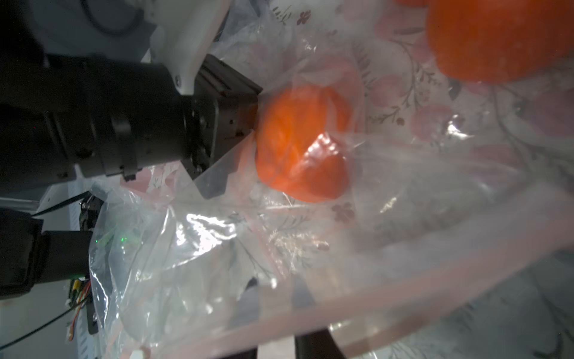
To grasp the orange near x=493, y=40, the jaws have to slide right.
Moving straight along its axis, the tool tip reaches the level of the orange near x=493, y=40 after 6.0 cm.
